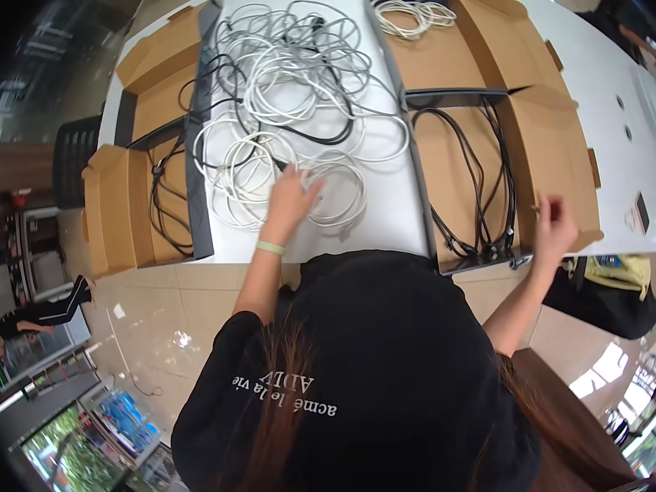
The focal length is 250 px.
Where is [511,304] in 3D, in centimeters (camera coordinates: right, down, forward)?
(27.0, 8.5, 29.1)

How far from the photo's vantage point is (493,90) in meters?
0.36

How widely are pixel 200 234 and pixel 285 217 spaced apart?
11.49 inches

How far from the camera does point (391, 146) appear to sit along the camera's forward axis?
478 millimetres

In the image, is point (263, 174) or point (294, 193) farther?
point (263, 174)

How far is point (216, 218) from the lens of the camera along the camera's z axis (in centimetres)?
54.9

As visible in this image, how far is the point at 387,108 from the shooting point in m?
0.46

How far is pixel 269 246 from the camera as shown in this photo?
383 millimetres

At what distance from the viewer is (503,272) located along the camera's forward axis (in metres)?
1.04

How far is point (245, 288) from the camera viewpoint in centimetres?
37.6

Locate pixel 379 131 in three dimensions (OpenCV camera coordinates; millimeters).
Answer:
(104, -238, 474)

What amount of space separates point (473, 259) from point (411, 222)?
15.7 cm

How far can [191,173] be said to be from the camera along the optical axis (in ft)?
1.72

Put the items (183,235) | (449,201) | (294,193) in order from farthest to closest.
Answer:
(183,235) > (449,201) > (294,193)

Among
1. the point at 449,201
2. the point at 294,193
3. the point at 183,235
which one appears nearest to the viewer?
the point at 294,193

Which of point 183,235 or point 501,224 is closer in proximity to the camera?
point 501,224

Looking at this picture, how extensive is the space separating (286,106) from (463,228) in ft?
1.54

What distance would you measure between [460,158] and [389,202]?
0.18 meters

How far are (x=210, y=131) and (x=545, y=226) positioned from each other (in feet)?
2.29

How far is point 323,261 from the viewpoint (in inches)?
18.60

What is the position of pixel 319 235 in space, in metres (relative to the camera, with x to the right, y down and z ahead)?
(-0.016, -0.022, 0.514)

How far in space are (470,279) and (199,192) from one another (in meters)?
1.17
